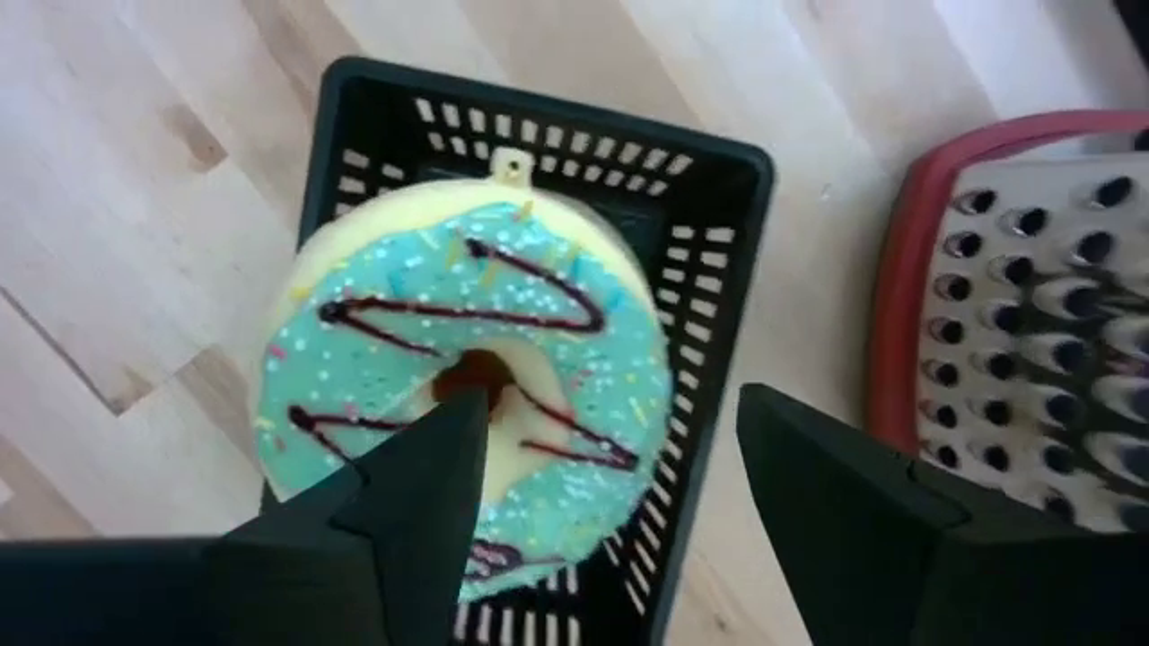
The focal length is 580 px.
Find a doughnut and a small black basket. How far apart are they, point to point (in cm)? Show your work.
Doughnut: at (449, 359), depth ≈ 10.6 cm
Small black basket: at (539, 99), depth ≈ 14.2 cm
Difference in the image plane ≈ 6.3 cm
Depth difference = 14.2 − 10.6 = 3.6 cm
Total distance = √(difference in the image plane² + depth difference²) = √(6.3² + 3.6²) = 7.3 cm
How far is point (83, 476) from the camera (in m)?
0.199
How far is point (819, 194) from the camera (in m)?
0.202
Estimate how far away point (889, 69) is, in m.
0.198
